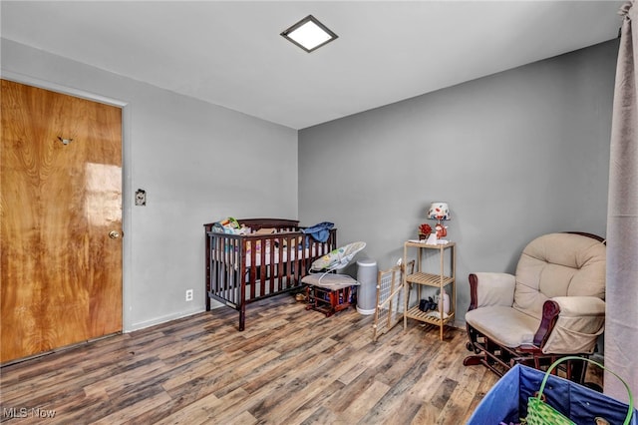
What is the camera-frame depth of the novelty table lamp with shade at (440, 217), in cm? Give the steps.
Edges: (439, 202), (439, 239)
Actual span across the view ~ 36.3 cm
Apparent span = 239 - 202 = 37 px
Focal length ~ 280 px
Depth = focal length * actual span / apparent span = 280 * 36.3 / 37 = 274.7 cm
